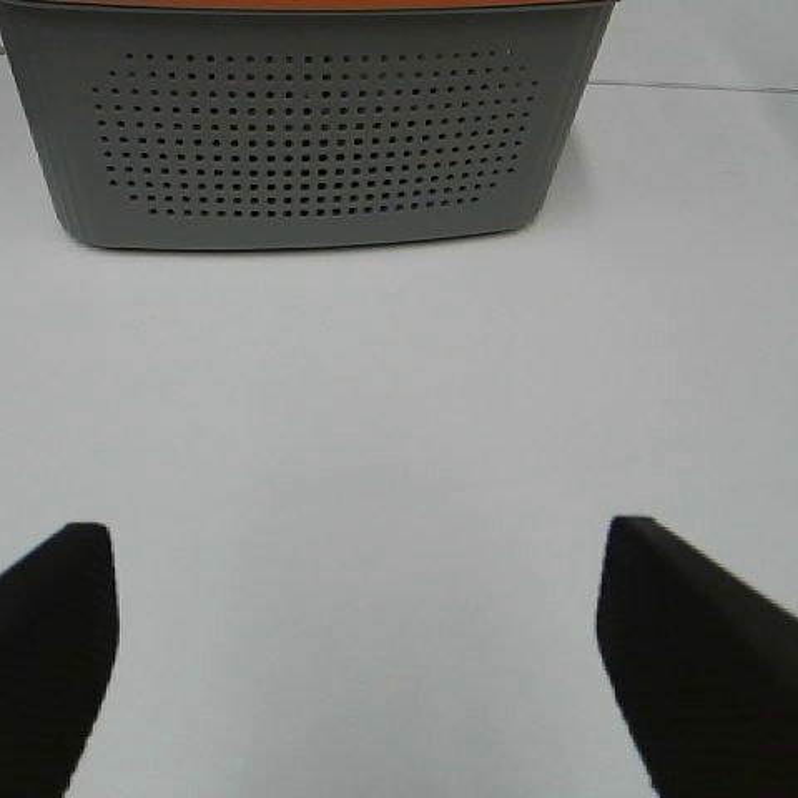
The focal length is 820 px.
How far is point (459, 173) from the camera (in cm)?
51.7
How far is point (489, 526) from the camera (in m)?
0.419
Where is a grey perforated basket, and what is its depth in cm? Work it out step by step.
Pixel: (301, 150)
Opposite edges: (29, 125), (571, 125)
Apparent size = 571 - 29 = 542 px
Actual size ≈ 32.3 cm
Depth = focal length × actual size / apparent size = 820 × 32.3 / 542 = 48.9 cm
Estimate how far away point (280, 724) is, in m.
0.348
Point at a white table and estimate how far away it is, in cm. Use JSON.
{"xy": [359, 433], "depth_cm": 45.3}
